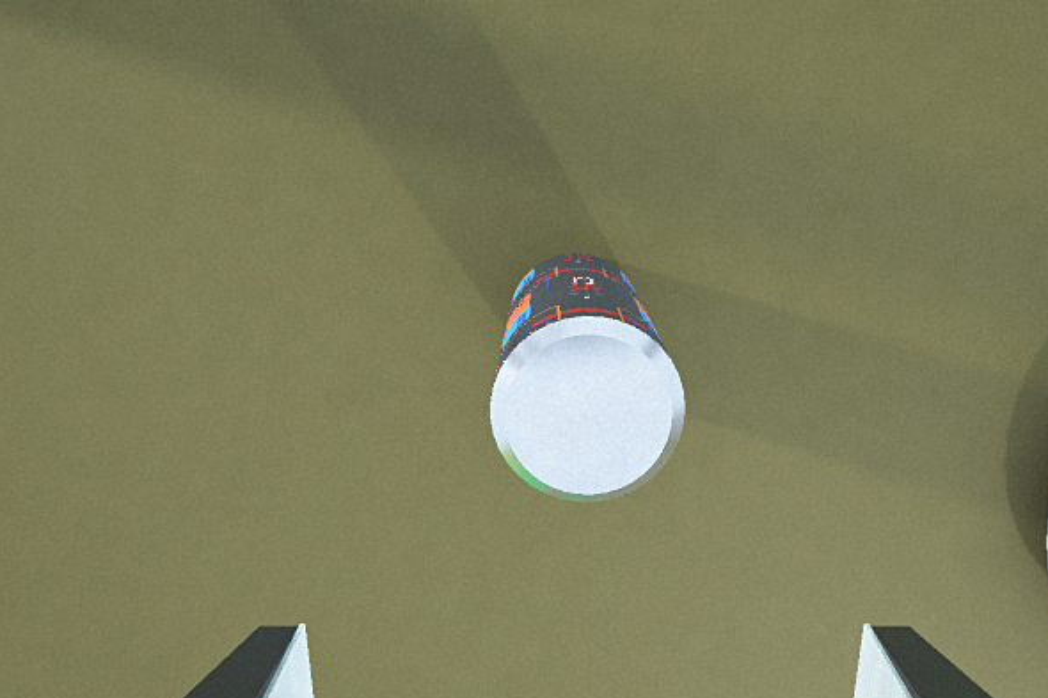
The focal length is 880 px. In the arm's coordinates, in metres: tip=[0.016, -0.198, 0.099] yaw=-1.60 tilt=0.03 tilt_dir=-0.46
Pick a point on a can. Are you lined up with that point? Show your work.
Can: at (583, 384)
Going straight down, the gripper lands at: (567, 420)
Error right in the image: about 0.005 m
Error up in the image: about 0.010 m
Image right, in the arm's axes = (cos(yaw), sin(yaw)) = (cos(-1.60), sin(-1.60)) = (-0.029, -1.000)
Image up, in the arm's axes = (-sin(yaw), cos(yaw)) = (1.000, -0.029)
Move = error right * image right + error up * image up = 0.005 * (-0.029, -1.000) + 0.010 * (1.000, -0.029) = (0.010, -0.005) m
Target = tip + move = (0.016, -0.198) + (0.010, -0.005) = (0.026, -0.203) m
Distance to move = sqrt(0.010^2 + (-0.005)^2) = 0.011 m
Lined up (within 0.02 m)? 0.011 < 0.02, so yes
